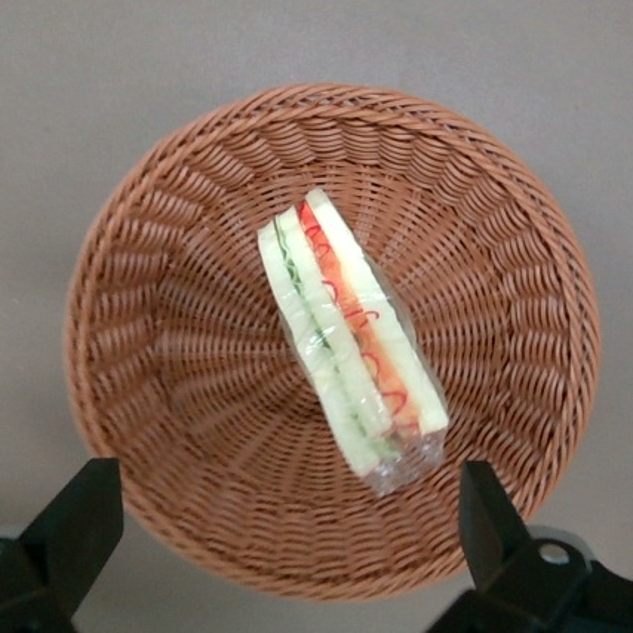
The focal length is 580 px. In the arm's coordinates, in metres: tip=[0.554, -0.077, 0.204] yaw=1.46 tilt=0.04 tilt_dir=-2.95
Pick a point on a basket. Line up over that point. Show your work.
Basket: pixel (156, 366)
Going straight down, the gripper lands at: (312, 371)
Offset right in the picture ≈ -0.103 m
Offset up in the picture ≈ -0.023 m
Picture right, in the arm's axes = (cos(yaw), sin(yaw)) = (cos(1.46), sin(1.46)) = (0.111, 0.994)
Picture up, in the arm's axes = (-sin(yaw), cos(yaw)) = (-0.994, 0.111)
Move = offset right * picture right + offset up * picture up = -0.103 * (0.111, 0.994) + (-0.023) * (-0.994, 0.111) = (0.011, -0.105) m
Goal = tip + move = (0.554, -0.077) + (0.011, -0.105) = (0.565, -0.182) m
Length of the move = sqrt(0.011^2 + (-0.105)^2) = 0.106 m
Already lined up (within 0.02 m)? 0.106 >= 0.02, so no
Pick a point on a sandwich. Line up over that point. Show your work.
Sandwich: pixel (349, 341)
Going straight down, the gripper lands at: (312, 371)
Offset right in the picture ≈ 0.017 m
Offset up in the picture ≈ 0.013 m
Picture right, in the arm's axes = (cos(yaw), sin(yaw)) = (cos(1.46), sin(1.46)) = (0.111, 0.994)
Picture up, in the arm's axes = (-sin(yaw), cos(yaw)) = (-0.994, 0.111)
Move = offset right * picture right + offset up * picture up = 0.017 * (0.111, 0.994) + 0.013 * (-0.994, 0.111) = (-0.011, 0.018) m
Goal = tip + move = (0.554, -0.077) + (-0.011, 0.018) = (0.543, -0.059) m
Length of the move = sqrt((-0.011)^2 + 0.018^2) = 0.021 m
Already lined up (within 0.02 m)? 0.021 >= 0.02, so no
